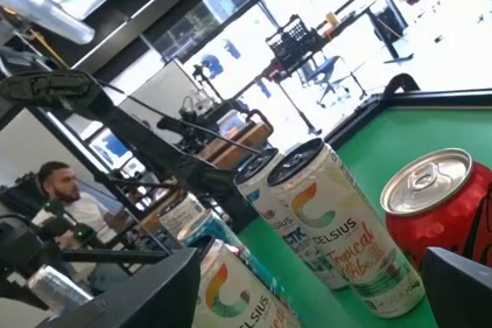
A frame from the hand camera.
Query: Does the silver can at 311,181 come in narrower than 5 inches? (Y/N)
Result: Y
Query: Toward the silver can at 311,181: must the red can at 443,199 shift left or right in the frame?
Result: left
